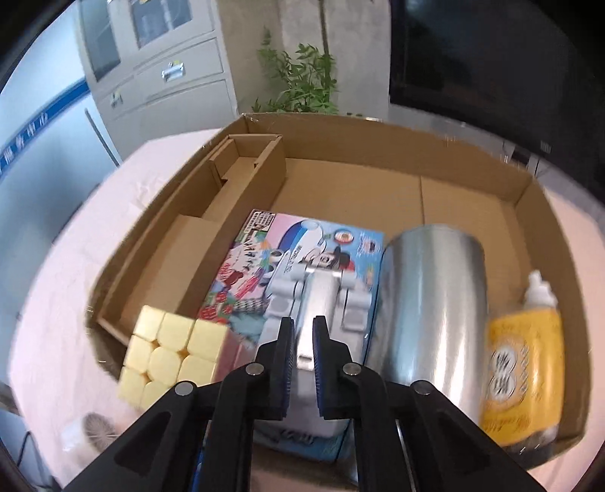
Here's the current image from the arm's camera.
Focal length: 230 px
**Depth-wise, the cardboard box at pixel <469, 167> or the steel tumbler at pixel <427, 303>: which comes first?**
The steel tumbler

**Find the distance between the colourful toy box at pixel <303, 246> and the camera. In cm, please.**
20.2 cm

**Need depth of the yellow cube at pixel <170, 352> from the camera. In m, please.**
0.105 m

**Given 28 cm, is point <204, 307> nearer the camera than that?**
Yep

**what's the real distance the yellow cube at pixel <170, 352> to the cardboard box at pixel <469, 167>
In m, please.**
0.389 m

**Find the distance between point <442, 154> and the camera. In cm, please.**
25.6 cm

